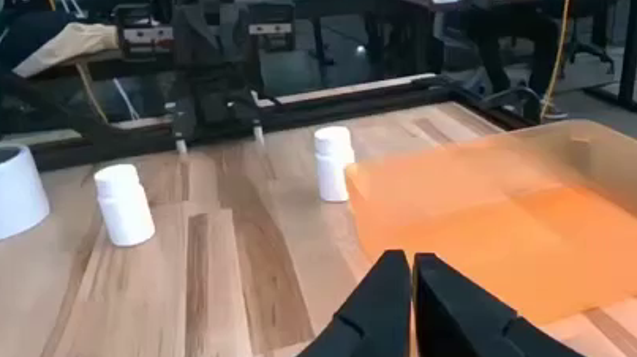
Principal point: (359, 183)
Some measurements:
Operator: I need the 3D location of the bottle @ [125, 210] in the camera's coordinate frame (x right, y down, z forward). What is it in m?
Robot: [-0.225, 0.026, 0.475]
